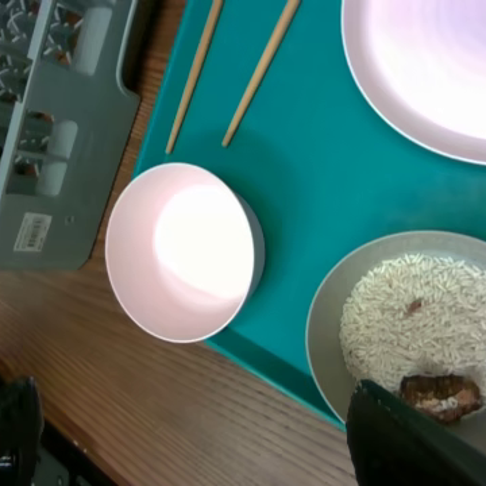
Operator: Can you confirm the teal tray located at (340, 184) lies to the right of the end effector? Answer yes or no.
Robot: Yes.
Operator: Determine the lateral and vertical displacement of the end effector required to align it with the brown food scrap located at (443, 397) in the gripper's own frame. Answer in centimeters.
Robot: 13.1 centimetres to the right; 9.7 centimetres down.
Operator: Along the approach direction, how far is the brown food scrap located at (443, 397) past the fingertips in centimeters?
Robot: 10.2 centimetres.
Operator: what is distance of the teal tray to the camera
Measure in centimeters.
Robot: 28.2 centimetres.
